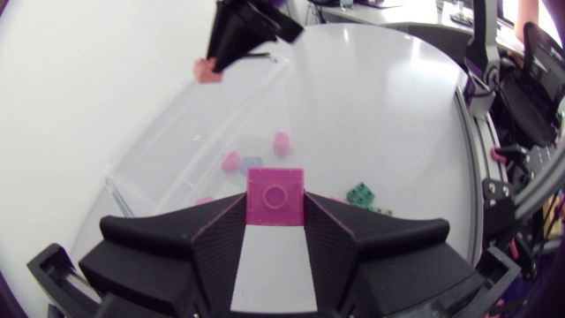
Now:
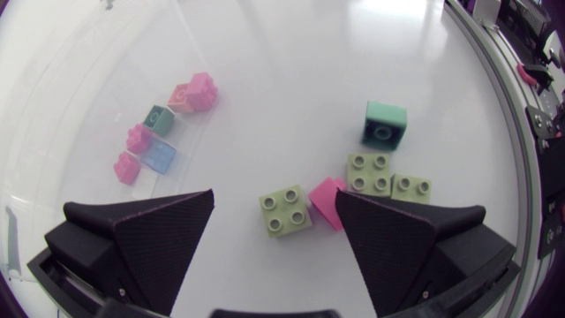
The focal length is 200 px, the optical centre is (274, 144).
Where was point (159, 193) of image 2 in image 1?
hidden
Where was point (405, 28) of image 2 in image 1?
[415, 119]
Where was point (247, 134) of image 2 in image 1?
[307, 176]
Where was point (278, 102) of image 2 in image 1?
[326, 161]
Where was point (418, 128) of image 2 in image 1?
[401, 188]
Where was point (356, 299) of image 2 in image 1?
hidden
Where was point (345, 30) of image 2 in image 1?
[374, 118]
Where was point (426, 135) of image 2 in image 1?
[405, 192]
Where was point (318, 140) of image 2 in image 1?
[345, 186]
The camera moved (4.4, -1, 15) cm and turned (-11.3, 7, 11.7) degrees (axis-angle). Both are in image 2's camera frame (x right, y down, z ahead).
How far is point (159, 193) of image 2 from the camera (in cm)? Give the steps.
In image 1: hidden, so can't triangulate
Estimated depth ~ 19.0 cm
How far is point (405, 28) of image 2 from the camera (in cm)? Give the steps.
In image 1: (415, 119)
Lens distortion: too large to triangulate
Estimated depth ~ 20.3 cm
